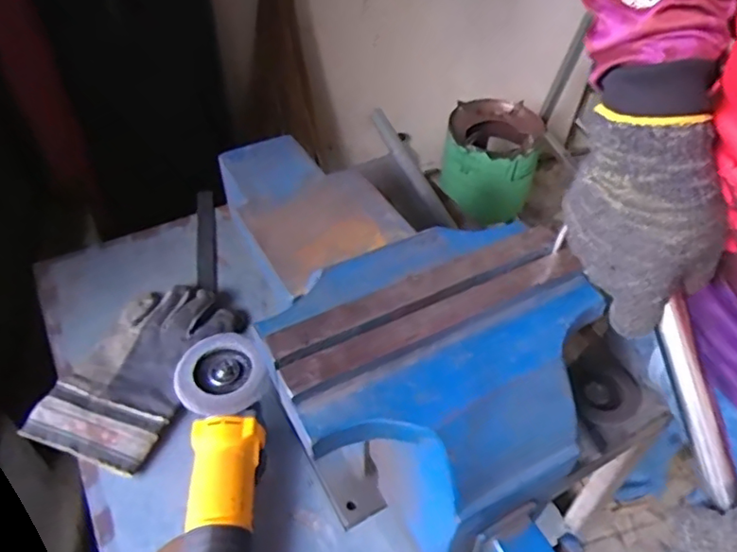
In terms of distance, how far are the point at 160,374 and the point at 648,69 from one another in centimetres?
57.1

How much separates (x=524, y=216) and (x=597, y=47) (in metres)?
1.361

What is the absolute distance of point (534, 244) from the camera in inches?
18.16

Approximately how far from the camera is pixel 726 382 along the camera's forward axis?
1.398 feet

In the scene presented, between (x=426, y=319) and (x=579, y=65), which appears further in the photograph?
(x=579, y=65)

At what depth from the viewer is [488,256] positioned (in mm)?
455

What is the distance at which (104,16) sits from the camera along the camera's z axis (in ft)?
3.825

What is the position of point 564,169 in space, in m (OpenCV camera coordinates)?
(0.649, -0.353, 1.893)

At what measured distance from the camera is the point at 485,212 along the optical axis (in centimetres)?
145.1

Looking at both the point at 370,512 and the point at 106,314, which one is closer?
the point at 370,512

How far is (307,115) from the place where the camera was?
1578 millimetres

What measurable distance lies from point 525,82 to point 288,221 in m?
1.337

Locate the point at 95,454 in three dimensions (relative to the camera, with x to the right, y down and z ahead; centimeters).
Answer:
(-28.2, 18.4, 59.4)

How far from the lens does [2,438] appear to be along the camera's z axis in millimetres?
836

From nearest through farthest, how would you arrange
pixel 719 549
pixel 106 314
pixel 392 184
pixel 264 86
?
pixel 719 549 < pixel 106 314 < pixel 392 184 < pixel 264 86

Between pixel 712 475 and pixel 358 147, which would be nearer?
pixel 712 475

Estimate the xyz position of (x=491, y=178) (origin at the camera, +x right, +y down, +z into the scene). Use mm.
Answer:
(298, -237, 1388)

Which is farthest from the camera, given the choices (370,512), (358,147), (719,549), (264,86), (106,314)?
(358,147)

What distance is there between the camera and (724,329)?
0.417 metres

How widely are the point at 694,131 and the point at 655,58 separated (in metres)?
0.044

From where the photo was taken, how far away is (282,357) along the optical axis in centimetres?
38.2

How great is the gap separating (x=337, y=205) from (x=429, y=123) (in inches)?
46.57

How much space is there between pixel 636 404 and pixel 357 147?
120.3 centimetres
